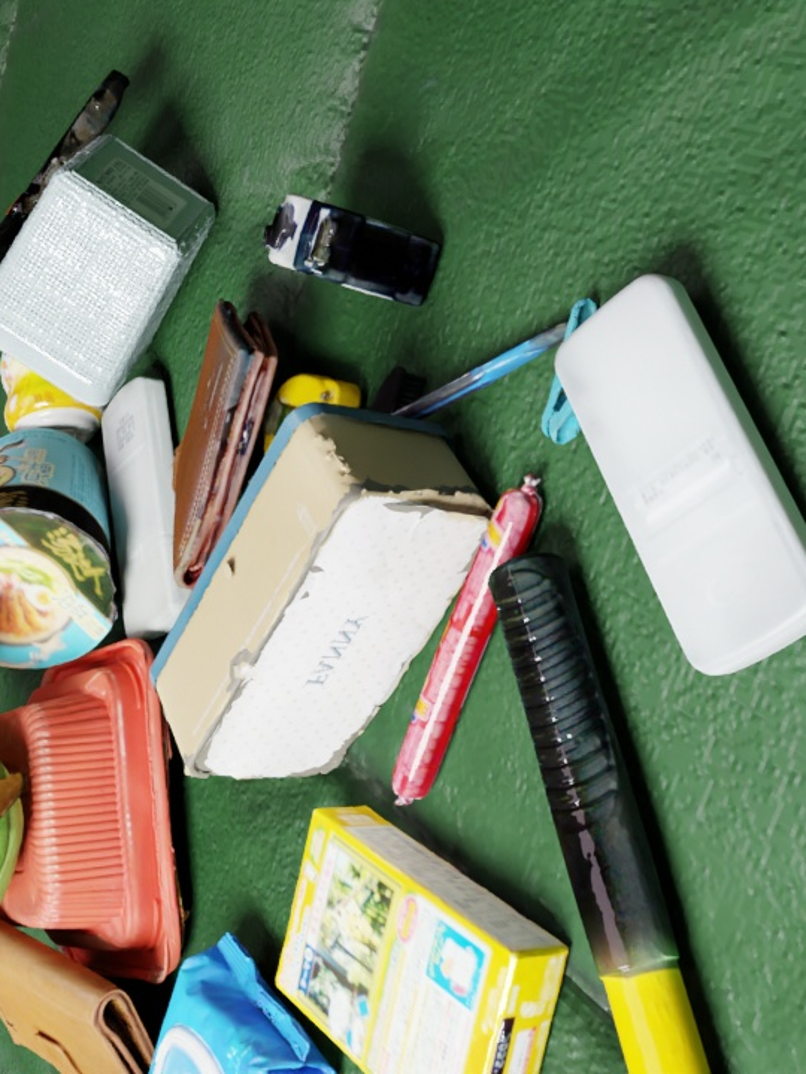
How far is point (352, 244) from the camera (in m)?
0.592
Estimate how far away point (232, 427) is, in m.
0.664
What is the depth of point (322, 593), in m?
0.553
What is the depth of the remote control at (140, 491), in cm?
78.8
